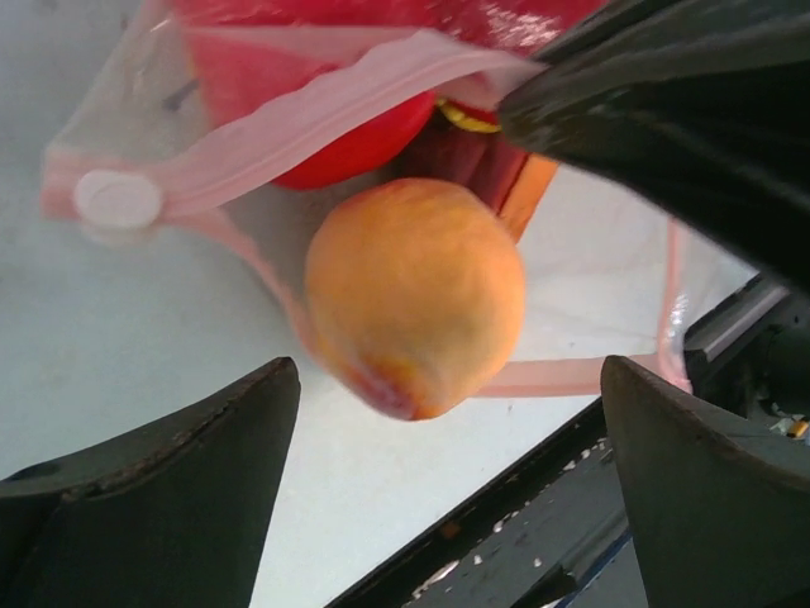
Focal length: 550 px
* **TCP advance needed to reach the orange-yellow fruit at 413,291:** 20 mm
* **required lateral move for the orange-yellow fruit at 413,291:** left
